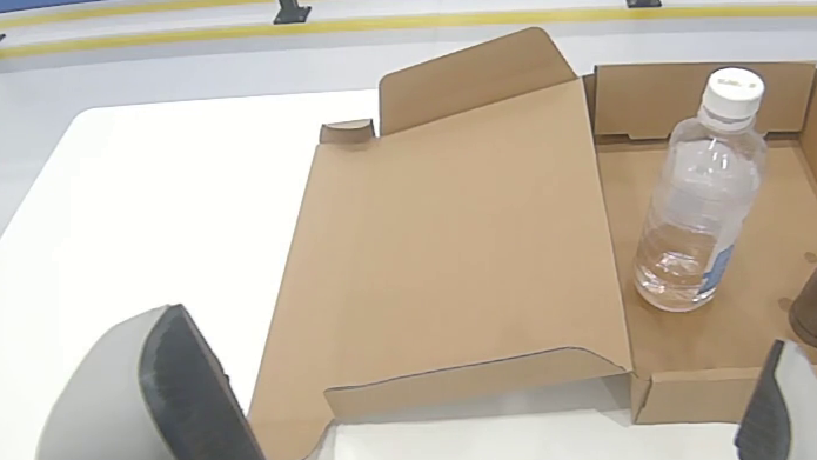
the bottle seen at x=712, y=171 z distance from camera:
33 cm
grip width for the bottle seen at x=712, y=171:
6 cm
